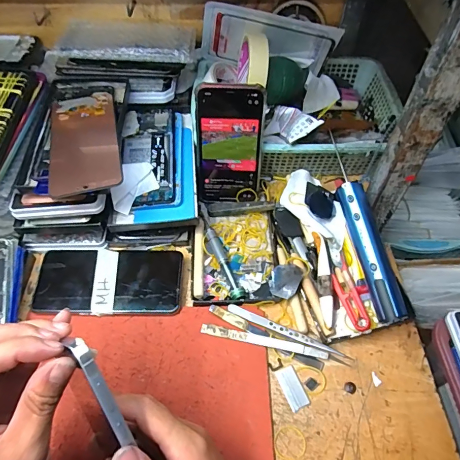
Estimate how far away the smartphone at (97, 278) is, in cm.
42.4
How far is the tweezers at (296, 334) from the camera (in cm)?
39.5
